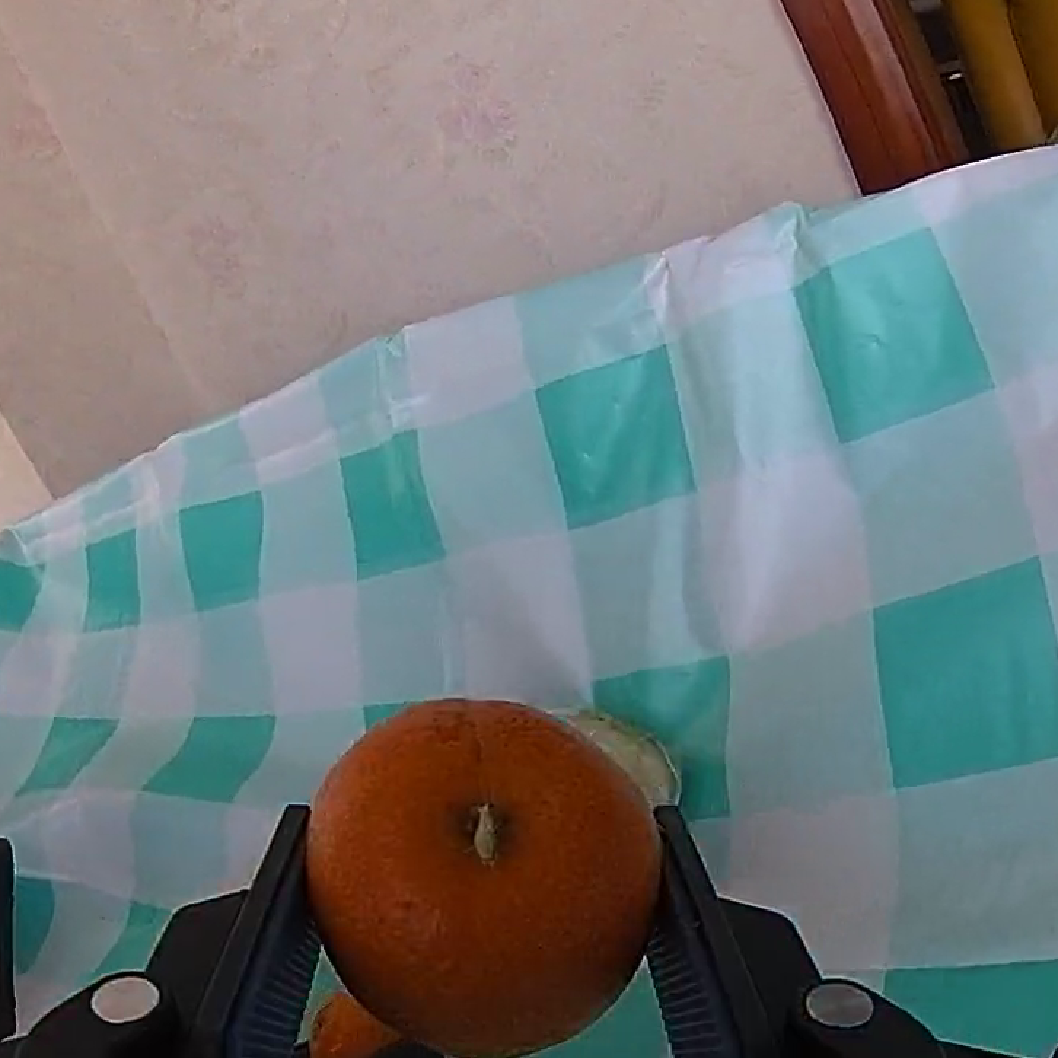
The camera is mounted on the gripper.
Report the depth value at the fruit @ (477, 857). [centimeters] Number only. 9
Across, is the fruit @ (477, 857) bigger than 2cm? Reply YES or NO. YES
